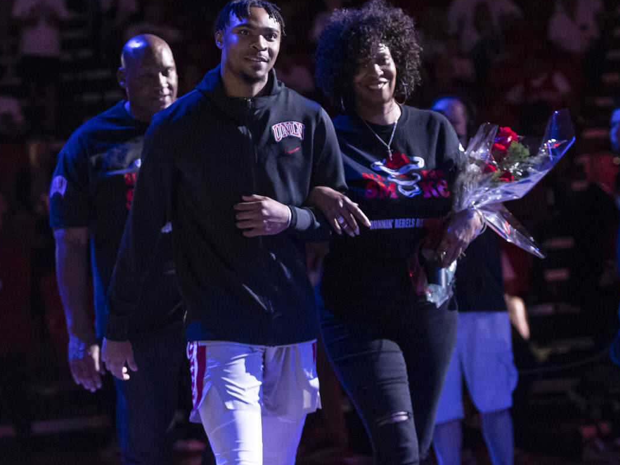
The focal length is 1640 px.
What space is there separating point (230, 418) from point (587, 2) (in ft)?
40.5

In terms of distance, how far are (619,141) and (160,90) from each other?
4341 mm

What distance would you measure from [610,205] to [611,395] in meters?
1.39

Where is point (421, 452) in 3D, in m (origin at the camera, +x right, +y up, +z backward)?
(0.37, -0.73, -5.48)

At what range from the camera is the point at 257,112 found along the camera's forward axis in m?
4.88

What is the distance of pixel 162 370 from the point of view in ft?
19.1

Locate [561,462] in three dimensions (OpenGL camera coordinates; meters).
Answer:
(1.50, -1.37, -9.79)

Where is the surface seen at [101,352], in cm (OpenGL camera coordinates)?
(-70, -40, -552)

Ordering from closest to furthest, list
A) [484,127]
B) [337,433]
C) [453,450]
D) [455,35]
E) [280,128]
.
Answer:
[280,128]
[484,127]
[453,450]
[337,433]
[455,35]

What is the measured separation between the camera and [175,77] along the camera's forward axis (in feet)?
20.6

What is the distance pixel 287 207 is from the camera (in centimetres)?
473

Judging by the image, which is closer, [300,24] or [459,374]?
[459,374]

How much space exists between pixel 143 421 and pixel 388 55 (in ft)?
5.09

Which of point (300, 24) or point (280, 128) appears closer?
point (280, 128)

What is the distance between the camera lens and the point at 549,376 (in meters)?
11.5

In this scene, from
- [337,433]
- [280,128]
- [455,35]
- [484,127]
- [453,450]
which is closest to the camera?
[280,128]

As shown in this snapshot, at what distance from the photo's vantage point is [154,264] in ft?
19.1

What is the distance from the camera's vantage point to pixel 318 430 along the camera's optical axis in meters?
10.9

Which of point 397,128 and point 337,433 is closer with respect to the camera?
point 397,128

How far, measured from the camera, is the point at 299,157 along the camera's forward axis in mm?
4945

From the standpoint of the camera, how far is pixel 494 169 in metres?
5.66

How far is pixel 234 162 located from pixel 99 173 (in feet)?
4.09

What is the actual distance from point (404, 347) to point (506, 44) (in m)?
10.8
